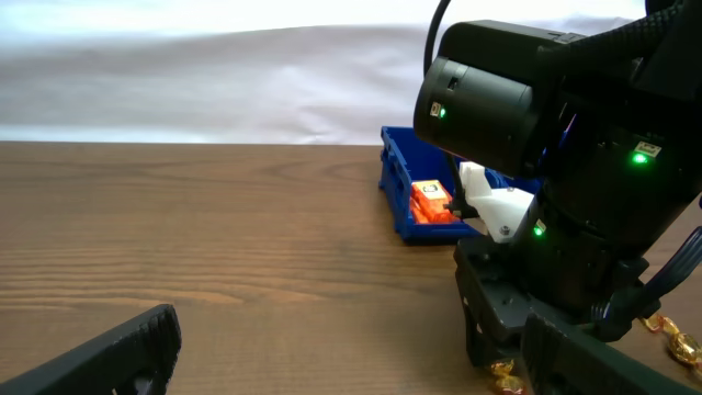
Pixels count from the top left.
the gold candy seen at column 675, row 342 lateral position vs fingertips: right 26.5 cm
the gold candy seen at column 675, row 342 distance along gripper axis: 15.5 cm
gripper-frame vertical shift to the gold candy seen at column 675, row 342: down 16.3 cm
